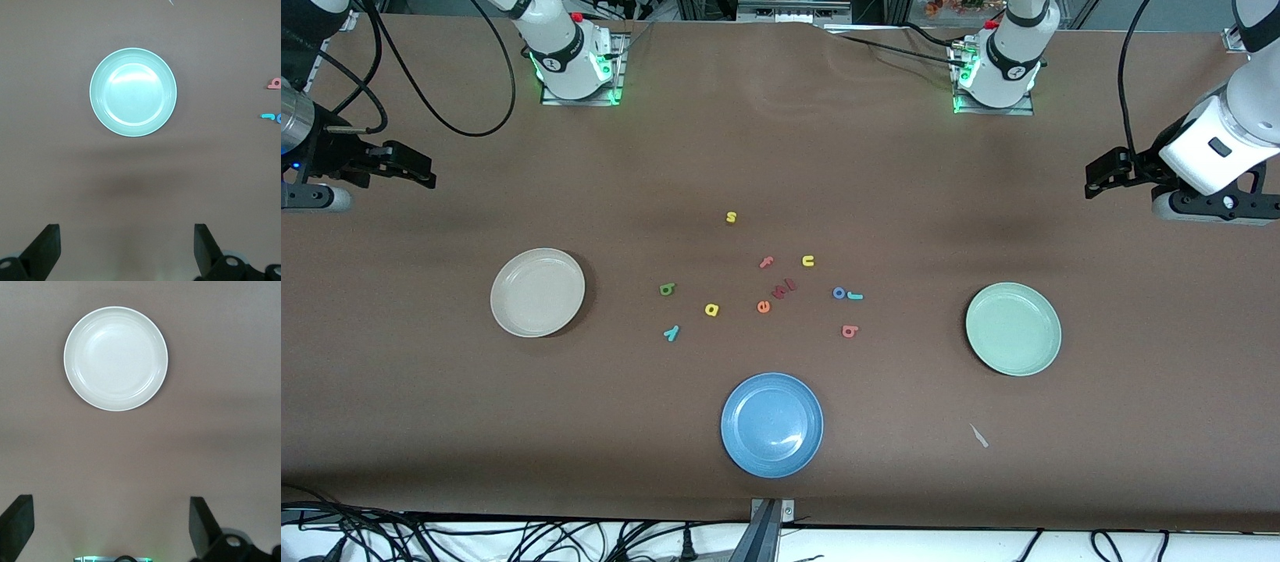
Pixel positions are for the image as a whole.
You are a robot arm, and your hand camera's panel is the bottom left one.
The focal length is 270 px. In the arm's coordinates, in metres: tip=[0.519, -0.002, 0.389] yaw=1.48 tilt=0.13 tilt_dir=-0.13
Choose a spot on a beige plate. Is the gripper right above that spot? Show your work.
Beige plate: pixel (114, 359)
Where the gripper would land: (125, 389)
Error right in the picture: about -0.019 m
Error up in the picture: about 0.062 m
Picture right, in the arm's axes = (cos(yaw), sin(yaw)) = (cos(1.48), sin(1.48)) = (0.091, 0.996)
Picture up, in the arm's axes = (-sin(yaw), cos(yaw)) = (-0.996, 0.091)
Move = error right * picture right + error up * picture up = -0.019 * (0.091, 0.996) + 0.062 * (-0.996, 0.091) = (-0.063, -0.013) m
Target = tip + move = (0.519, -0.002) + (-0.063, -0.013) = (0.456, -0.015) m
Distance to move = sqrt((-0.063)^2 + (-0.013)^2) = 0.064 m
Lined up (within 0.02 m)? 0.064 >= 0.02, so no
